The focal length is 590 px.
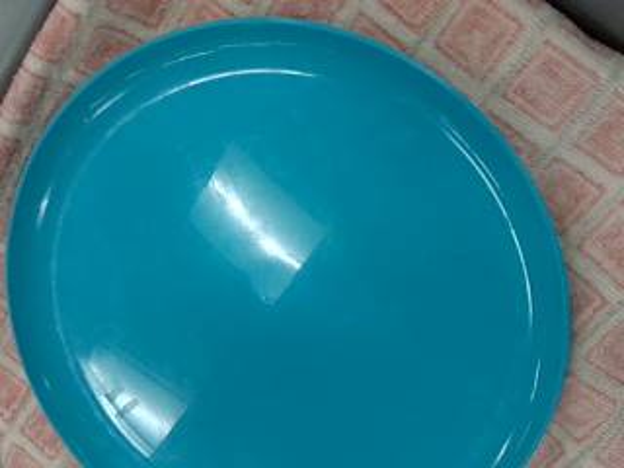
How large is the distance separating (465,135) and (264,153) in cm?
6.0

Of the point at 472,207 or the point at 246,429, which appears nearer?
the point at 472,207

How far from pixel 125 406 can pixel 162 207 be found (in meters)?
0.074

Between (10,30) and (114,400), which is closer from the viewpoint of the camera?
(10,30)

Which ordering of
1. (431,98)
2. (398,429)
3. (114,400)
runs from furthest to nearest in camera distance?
(114,400), (398,429), (431,98)

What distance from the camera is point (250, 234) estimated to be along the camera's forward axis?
7.41 inches

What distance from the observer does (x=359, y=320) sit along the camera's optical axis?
0.604 feet

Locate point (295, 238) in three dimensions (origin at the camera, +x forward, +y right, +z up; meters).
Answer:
(0.185, -0.008, -0.002)

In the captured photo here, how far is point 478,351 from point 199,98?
11.3cm

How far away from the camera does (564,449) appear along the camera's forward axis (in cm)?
18.2

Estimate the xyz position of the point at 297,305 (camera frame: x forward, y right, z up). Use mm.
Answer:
(189, -8, -23)

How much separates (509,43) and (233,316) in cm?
11.7

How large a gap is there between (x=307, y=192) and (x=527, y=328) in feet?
0.246

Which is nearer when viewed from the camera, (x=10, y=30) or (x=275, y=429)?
(x=10, y=30)

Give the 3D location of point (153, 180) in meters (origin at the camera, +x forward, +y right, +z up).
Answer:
(0.192, -0.054, 0.017)

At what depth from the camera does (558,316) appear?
16.7 cm

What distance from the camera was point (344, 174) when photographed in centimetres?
17.7

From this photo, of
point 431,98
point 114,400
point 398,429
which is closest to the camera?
point 431,98

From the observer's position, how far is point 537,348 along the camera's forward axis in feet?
0.558

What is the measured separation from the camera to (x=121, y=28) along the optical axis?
0.179 metres

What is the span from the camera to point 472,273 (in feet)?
0.563

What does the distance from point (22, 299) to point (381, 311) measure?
12.5 cm

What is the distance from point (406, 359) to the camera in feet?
0.599
